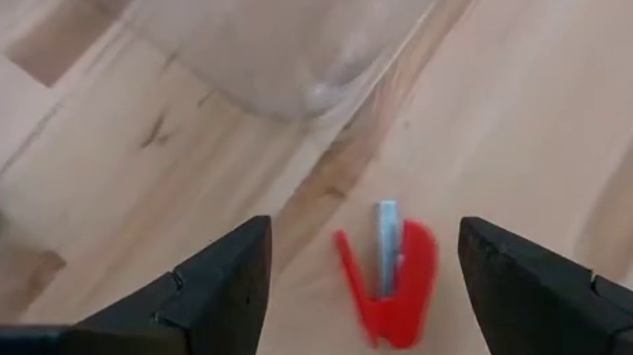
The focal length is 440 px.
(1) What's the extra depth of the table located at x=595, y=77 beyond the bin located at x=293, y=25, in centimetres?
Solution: 3.1
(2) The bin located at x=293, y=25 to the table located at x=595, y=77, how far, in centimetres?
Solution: 15.0
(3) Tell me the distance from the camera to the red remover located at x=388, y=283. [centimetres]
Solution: 15.8
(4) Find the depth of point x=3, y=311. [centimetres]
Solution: 14.9
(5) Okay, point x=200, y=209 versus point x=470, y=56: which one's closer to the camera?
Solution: point x=200, y=209
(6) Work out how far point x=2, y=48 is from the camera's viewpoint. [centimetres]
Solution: 16.1
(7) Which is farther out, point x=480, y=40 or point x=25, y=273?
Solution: point x=480, y=40
